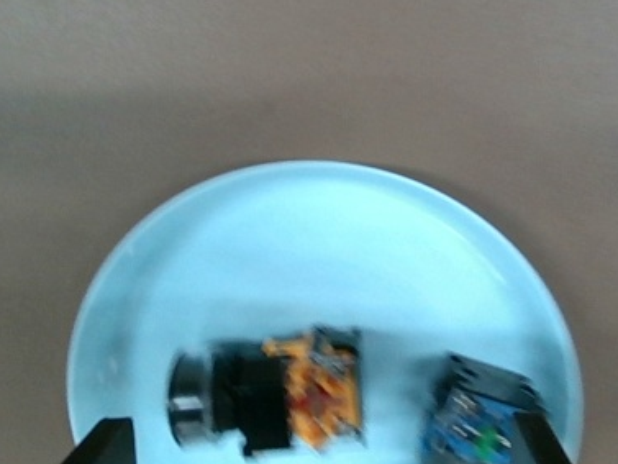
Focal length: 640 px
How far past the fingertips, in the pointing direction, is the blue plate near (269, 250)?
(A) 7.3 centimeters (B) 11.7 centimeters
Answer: A
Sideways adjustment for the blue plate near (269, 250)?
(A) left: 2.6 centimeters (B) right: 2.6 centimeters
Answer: A
